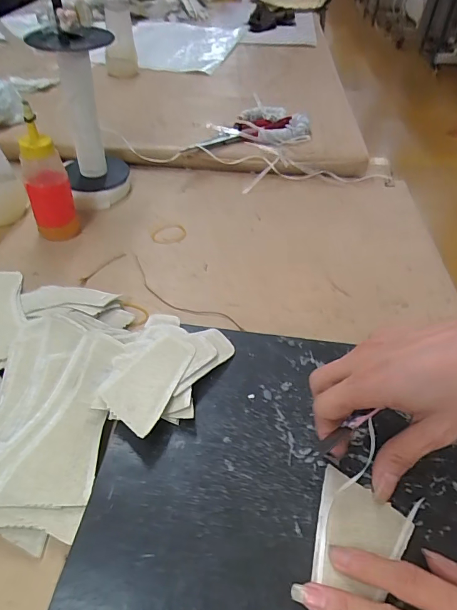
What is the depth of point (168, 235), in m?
0.516
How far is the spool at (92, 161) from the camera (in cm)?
53.3
